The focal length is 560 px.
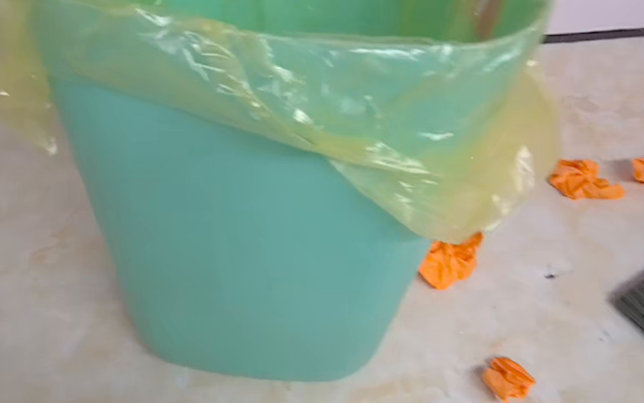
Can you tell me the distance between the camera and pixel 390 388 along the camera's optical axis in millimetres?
391

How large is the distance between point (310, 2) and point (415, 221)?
198 mm

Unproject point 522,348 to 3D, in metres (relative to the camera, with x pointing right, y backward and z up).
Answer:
(0.149, -0.428, -0.104)

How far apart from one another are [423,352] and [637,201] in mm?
272

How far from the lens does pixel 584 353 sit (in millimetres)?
431

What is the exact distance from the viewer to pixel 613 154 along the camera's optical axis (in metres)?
0.585

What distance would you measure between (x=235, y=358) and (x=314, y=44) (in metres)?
0.230

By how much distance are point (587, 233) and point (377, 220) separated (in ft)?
1.110

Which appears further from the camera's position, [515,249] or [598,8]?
[598,8]

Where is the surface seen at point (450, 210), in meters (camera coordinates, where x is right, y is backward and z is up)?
(0.050, -0.232, -0.004)

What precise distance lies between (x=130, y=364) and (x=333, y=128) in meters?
0.264

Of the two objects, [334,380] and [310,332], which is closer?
[310,332]

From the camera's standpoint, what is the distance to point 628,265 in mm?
495

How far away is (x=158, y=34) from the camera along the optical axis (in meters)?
0.172

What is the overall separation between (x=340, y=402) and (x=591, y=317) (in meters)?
0.215

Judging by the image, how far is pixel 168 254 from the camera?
0.893ft

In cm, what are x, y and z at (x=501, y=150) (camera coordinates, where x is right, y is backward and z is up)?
(7.3, -24.3, 1.8)

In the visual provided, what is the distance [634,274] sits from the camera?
0.489 metres

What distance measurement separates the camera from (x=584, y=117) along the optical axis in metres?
0.617

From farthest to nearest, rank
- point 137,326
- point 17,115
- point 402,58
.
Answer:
point 137,326
point 17,115
point 402,58

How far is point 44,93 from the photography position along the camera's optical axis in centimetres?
21.6

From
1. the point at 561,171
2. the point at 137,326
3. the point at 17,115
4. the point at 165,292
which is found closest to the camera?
the point at 17,115

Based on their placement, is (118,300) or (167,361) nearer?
(167,361)
